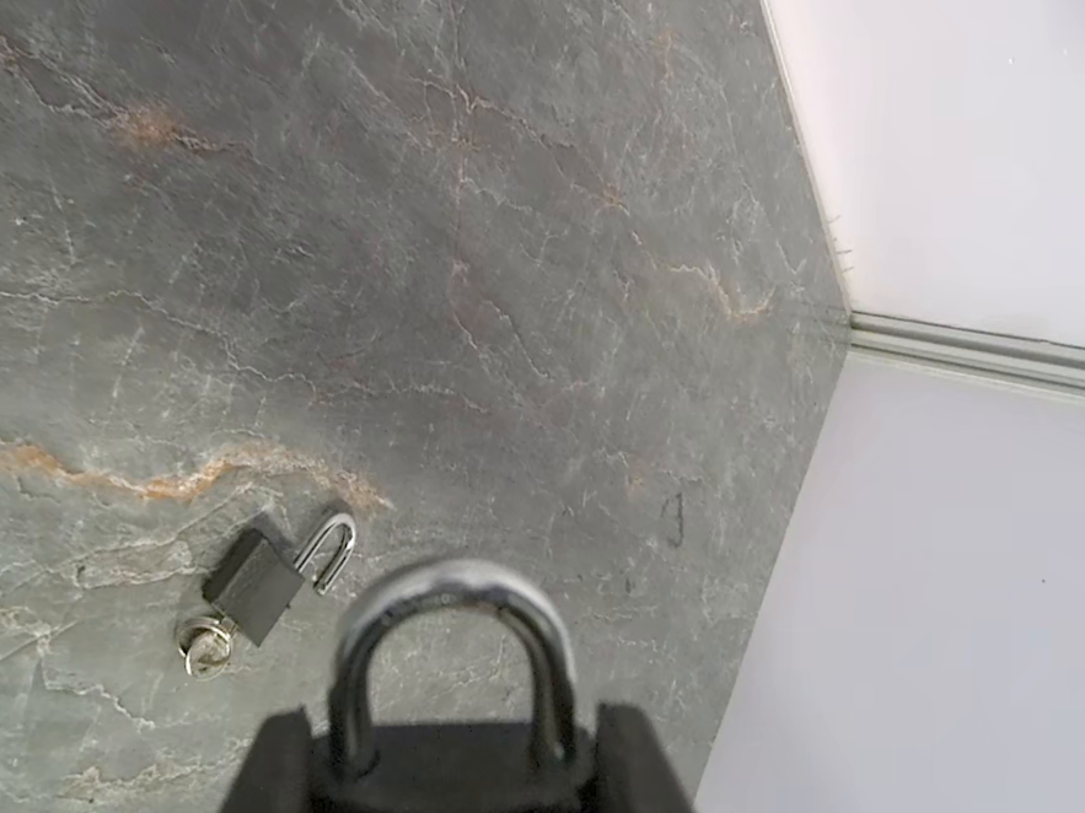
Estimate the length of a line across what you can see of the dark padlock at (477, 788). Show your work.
True size: about 2.7 cm
Edges: (314, 790), (586, 787)
Apparent size = sqrt((586 - 314)^2 + (790 - 787)^2) = 272 px
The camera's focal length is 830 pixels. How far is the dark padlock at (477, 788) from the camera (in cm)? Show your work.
Depth = focal length * true size / apparent size = 830 * 2.7 / 272 = 8.2 cm
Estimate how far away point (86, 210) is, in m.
0.25
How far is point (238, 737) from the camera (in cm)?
31.9
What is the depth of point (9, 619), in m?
0.25
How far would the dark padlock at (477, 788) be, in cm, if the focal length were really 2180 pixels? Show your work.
Depth = focal length * true size / apparent size = 2180 * 2.7 / 272 = 21.6 cm
